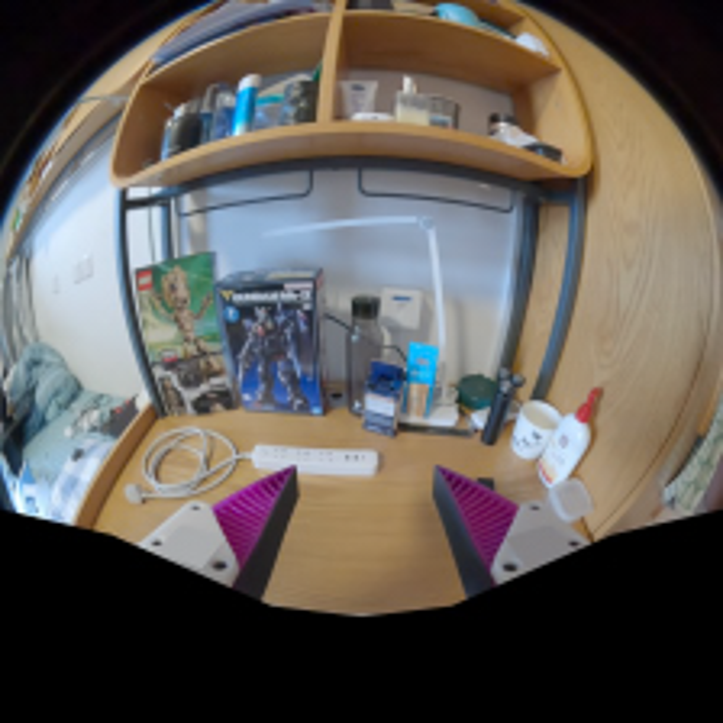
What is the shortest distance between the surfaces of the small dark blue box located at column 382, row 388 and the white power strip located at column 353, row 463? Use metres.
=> 0.072 metres
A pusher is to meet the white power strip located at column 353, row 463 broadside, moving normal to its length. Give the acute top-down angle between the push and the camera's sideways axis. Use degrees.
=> 89°
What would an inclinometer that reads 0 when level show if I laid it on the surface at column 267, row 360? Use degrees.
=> 87°
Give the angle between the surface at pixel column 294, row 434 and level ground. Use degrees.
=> 0°
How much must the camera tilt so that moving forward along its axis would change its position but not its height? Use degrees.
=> 28°
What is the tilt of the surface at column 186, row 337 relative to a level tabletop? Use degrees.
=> 85°
